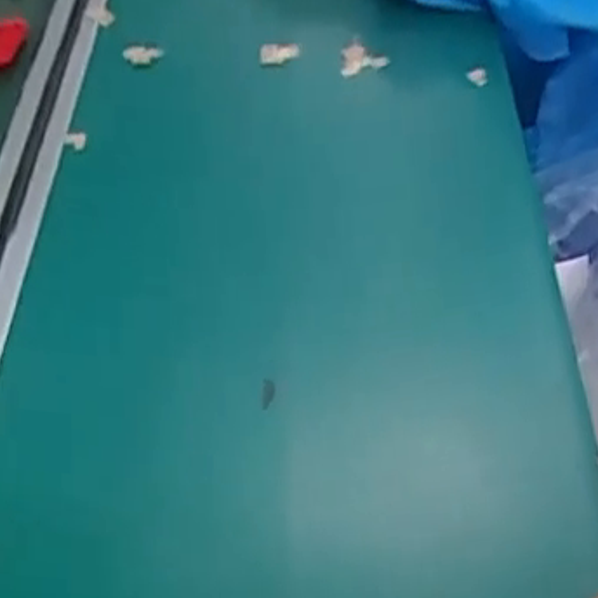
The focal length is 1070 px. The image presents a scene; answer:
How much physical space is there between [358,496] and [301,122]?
509 mm

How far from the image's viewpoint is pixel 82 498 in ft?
3.250

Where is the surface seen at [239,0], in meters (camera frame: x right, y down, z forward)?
(-0.047, -0.238, 0.906)

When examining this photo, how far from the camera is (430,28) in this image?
0.821 m

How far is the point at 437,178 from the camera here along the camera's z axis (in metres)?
0.948

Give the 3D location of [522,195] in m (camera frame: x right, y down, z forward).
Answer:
(0.211, -0.096, 1.015)

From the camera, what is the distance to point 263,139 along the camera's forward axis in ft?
2.838

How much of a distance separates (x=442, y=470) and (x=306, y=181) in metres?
0.482

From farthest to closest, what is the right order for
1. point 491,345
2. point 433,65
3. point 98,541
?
point 491,345
point 98,541
point 433,65

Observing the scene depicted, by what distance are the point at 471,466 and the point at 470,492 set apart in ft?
0.120

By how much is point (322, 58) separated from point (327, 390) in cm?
38.2

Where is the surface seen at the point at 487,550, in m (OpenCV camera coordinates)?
(0.233, 0.309, 1.290)

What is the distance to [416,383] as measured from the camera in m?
1.165

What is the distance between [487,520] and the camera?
50.73 inches

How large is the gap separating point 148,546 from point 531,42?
0.587m

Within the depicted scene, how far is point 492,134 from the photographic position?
0.924m

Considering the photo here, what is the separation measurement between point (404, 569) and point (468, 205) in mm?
490

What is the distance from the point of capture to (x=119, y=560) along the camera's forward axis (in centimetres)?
103.2

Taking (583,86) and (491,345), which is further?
(491,345)

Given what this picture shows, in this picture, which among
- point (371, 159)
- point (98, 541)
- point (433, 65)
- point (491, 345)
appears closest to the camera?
point (433, 65)

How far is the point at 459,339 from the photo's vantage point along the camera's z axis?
1156 millimetres

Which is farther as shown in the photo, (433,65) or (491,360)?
(491,360)

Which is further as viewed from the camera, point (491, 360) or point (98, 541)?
point (491, 360)
